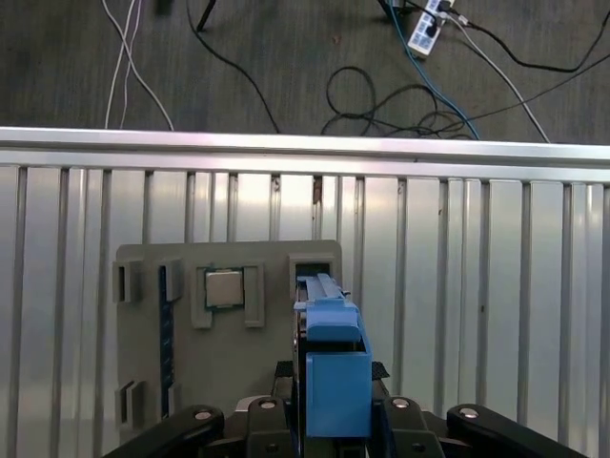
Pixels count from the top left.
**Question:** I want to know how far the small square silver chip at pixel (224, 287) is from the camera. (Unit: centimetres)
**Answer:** 33.7 cm

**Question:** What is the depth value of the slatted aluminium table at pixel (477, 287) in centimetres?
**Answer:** 35.8 cm

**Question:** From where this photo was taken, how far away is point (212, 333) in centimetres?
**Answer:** 34.5 cm

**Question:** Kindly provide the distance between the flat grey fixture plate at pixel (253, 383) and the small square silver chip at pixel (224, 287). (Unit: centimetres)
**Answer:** 9.2 cm

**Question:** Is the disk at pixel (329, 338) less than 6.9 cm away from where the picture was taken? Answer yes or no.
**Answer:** no

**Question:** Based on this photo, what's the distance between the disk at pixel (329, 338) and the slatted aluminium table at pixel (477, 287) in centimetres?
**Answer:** 28.1 cm

